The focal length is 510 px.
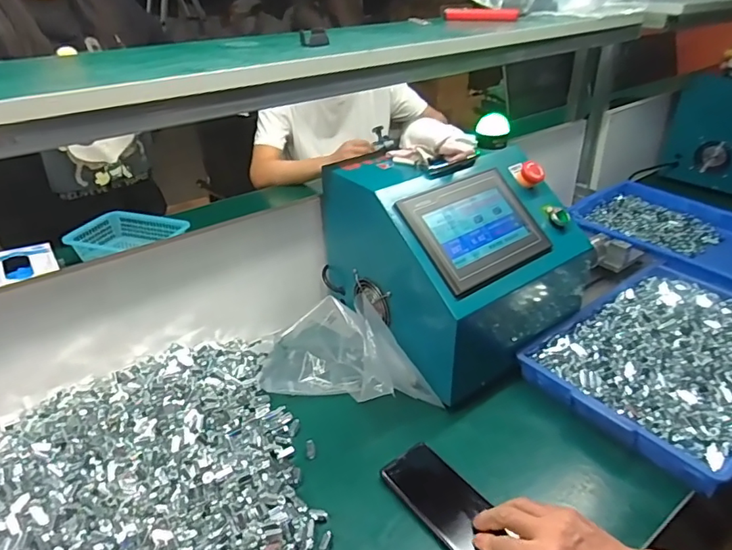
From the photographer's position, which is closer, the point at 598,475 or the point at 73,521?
the point at 73,521

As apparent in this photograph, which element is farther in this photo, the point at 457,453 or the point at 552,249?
the point at 552,249

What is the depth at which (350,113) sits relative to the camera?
1.640 meters

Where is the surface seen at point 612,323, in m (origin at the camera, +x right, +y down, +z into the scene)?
(0.403, 0.079, 0.831)

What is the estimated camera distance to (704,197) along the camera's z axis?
1.450m

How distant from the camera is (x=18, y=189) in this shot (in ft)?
3.501

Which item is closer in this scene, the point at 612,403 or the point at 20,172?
the point at 612,403

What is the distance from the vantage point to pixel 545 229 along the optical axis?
753 millimetres

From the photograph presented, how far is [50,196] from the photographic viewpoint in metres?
1.059

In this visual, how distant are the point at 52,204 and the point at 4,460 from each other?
0.641m

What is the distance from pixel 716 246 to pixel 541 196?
1.904 ft

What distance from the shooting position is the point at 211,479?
57.8 cm

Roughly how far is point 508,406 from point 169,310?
547 millimetres

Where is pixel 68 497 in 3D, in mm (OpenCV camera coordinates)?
(-336, 251, 573)

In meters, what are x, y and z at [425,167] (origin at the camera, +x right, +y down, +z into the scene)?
(0.085, -0.154, 0.726)

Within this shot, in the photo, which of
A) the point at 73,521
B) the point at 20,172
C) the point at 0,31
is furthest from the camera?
the point at 20,172

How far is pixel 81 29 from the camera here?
3.302 feet

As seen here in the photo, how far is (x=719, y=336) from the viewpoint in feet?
2.569

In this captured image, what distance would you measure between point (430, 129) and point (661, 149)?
982 millimetres

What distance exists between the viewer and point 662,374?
0.716 metres

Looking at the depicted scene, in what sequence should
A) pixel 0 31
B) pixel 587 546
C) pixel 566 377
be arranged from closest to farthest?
pixel 587 546 → pixel 566 377 → pixel 0 31

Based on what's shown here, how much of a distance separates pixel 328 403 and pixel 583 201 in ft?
2.815

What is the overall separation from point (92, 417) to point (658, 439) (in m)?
0.701
